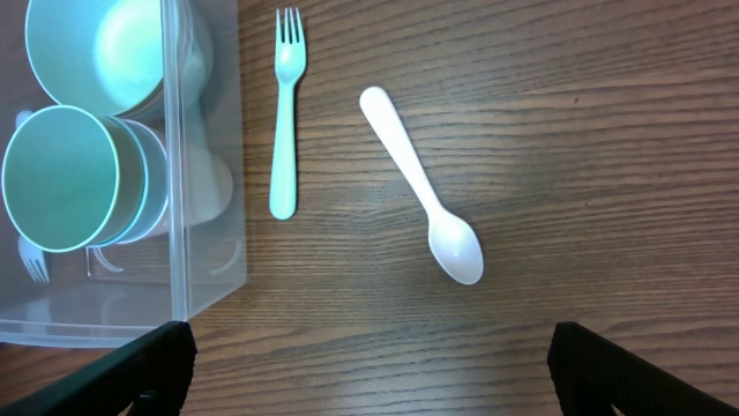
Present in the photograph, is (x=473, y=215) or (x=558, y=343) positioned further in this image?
(x=473, y=215)

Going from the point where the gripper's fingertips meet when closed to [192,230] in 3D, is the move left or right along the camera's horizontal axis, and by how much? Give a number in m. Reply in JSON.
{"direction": "left", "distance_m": 0.102}

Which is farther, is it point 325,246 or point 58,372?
point 58,372

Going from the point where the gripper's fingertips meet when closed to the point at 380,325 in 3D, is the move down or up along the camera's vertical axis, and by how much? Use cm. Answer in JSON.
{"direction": "down", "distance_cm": 5.7}

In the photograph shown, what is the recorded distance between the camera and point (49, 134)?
0.672 feet

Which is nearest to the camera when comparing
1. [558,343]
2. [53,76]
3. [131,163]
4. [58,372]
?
[558,343]

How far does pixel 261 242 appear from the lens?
0.306m

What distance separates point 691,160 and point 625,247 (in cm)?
7.0

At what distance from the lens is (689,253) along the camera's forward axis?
0.247 m

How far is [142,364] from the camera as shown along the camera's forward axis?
0.246 feet

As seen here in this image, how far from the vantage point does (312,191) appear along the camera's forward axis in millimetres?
296

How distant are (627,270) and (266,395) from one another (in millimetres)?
292

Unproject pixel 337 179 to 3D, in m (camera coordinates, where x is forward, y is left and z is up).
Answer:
(0.292, 0.022, 0.021)

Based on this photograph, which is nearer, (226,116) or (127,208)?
(127,208)

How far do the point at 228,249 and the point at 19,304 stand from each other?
24.8 cm

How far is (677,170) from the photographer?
0.247m

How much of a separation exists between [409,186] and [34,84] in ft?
1.181

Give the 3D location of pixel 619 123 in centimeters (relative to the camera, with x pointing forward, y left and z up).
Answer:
(25.2, -17.2, 5.7)

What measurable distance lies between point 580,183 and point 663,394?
0.227 meters

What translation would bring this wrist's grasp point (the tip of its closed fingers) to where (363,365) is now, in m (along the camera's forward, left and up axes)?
(0.199, 0.002, -0.090)

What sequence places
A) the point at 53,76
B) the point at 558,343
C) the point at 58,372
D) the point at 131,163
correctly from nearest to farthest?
the point at 558,343 → the point at 131,163 → the point at 53,76 → the point at 58,372

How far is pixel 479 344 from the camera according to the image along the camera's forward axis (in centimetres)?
27.5

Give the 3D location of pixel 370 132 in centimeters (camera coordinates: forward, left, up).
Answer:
(28.6, -0.3, 5.6)

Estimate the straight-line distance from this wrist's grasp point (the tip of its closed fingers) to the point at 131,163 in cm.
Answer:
16.2

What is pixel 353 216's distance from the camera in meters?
0.291

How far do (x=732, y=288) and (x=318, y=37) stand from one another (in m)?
0.336

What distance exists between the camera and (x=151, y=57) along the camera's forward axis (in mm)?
299
